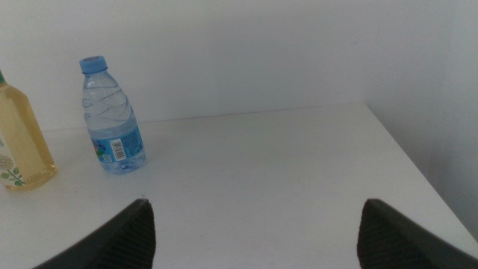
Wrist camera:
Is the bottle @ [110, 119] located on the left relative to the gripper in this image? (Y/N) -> Y
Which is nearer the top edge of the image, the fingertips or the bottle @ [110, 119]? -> the bottle @ [110, 119]
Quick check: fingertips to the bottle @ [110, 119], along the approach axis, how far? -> about 0.339 m
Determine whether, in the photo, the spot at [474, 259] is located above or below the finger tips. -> below
